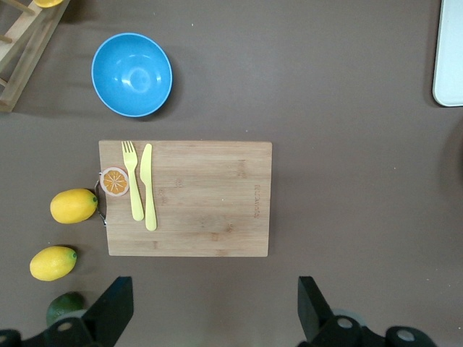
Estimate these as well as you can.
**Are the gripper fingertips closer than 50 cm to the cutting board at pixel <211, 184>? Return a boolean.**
True

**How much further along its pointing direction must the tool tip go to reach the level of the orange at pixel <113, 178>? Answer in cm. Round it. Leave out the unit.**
38

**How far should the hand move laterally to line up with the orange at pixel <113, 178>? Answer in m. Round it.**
0.22 to the left

